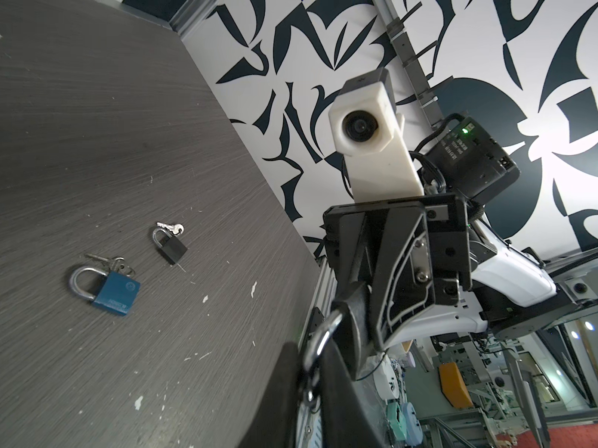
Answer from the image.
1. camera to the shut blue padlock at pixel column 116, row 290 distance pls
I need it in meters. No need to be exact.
about 0.28 meters
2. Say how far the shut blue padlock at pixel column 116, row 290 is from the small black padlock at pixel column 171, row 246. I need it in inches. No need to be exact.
about 4 inches
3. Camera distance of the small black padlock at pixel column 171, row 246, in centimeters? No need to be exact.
about 36 centimeters
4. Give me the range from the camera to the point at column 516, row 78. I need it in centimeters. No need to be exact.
about 53 centimeters
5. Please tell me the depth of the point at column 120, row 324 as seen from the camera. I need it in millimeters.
about 288 millimeters
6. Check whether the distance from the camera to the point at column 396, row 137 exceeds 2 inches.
yes
